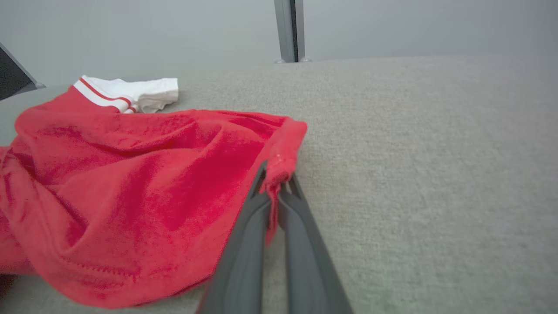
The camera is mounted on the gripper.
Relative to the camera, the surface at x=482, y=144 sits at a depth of 14.7 centimeters.
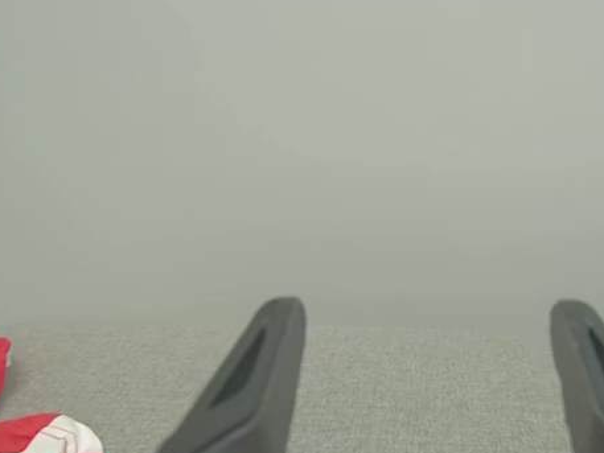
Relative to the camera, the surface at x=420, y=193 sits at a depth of 68.8 centimeters.
